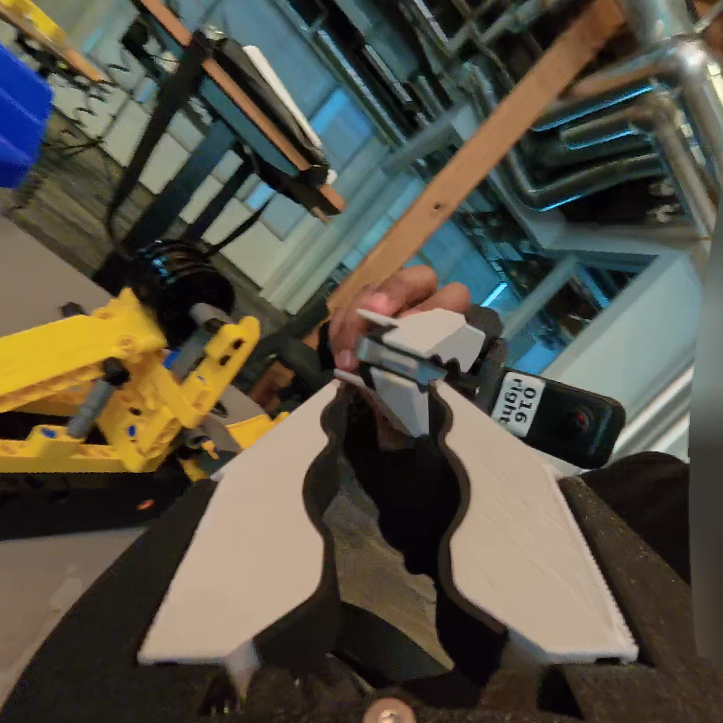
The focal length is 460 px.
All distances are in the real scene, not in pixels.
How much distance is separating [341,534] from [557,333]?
11.587 ft

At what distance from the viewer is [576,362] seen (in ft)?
9.433

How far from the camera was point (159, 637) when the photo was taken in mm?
62

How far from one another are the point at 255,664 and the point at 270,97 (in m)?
1.524

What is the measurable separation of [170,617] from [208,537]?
0.052 ft

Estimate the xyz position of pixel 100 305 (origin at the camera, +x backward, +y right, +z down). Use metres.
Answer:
(-0.403, -0.210, -0.040)

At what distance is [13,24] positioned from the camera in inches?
121.54

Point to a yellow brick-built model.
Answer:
[80, 394]

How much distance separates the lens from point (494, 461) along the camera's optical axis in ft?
0.312

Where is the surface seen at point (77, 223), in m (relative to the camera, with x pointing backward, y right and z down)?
(-3.174, -1.749, -0.808)

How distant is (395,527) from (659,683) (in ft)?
1.106

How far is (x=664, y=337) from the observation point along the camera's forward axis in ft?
9.291

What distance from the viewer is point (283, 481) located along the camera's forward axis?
0.301 ft

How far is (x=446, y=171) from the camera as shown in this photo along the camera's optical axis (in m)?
2.695

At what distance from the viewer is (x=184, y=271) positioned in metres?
0.168
